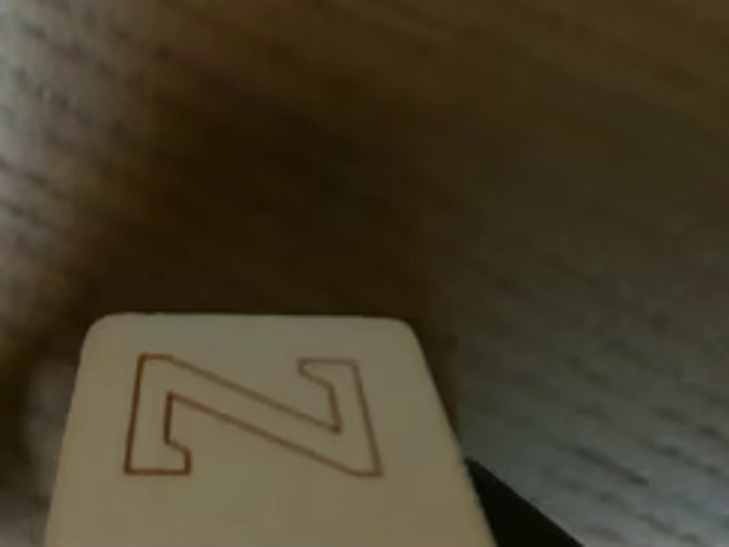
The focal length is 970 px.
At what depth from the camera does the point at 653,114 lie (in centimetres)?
8.8

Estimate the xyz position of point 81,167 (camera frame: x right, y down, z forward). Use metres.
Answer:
(-0.025, -0.009, 0.082)

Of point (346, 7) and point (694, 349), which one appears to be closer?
point (346, 7)

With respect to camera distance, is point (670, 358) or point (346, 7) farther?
point (670, 358)

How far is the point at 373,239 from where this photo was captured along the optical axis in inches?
3.52

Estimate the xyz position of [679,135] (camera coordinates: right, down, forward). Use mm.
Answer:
(26, -12, 89)

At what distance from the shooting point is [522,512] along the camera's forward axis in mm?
85

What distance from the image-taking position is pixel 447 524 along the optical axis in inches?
2.76

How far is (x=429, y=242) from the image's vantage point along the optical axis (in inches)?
3.56

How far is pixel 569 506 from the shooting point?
0.350ft

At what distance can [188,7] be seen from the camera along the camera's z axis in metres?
0.077

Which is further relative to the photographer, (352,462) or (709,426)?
(709,426)

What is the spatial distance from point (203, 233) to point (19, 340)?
0.021 meters

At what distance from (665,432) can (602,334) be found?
14 mm

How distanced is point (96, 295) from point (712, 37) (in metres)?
0.057

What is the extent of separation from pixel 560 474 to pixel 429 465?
34mm

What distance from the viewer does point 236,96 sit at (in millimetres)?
81

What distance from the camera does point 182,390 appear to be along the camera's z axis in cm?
7.8

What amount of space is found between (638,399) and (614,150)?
0.087ft

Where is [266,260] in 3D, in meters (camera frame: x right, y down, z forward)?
(-0.009, -0.001, 0.089)
